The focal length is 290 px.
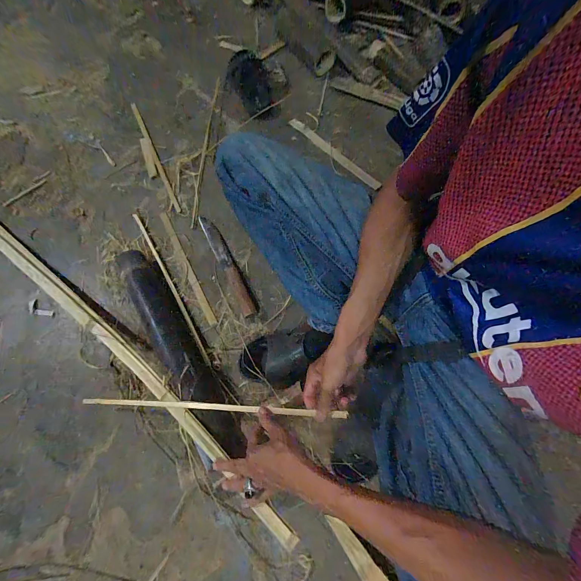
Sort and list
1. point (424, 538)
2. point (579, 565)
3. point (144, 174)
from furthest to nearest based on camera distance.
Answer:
point (144, 174), point (424, 538), point (579, 565)

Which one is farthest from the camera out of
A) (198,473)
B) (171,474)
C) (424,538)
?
(171,474)

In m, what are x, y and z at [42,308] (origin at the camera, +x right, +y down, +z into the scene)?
(-0.583, 0.042, 0.673)

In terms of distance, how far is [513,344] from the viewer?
0.269m

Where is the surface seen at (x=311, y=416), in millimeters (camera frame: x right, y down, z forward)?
(34, 204, 462)

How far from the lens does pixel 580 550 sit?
0.214 m

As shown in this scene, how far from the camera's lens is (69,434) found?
604 millimetres

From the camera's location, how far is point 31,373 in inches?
25.48

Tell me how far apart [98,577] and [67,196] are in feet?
2.839

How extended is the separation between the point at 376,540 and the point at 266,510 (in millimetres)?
218

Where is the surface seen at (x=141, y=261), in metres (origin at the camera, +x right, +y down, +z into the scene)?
(-0.361, -0.070, 0.697)

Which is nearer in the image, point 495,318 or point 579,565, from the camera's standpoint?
point 579,565

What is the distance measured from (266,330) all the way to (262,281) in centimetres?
12.5

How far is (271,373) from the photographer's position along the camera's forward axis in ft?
1.962

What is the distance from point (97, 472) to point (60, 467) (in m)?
0.078

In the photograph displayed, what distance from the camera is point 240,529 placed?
21.81 inches

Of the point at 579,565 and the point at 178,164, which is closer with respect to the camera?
the point at 579,565

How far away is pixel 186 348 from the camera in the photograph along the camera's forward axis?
618mm

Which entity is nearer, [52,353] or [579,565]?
[579,565]

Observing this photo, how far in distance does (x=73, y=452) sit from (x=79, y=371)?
163 millimetres

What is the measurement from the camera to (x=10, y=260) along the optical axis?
70.0 cm

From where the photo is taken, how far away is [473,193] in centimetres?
25.3

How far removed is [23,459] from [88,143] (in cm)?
82.3
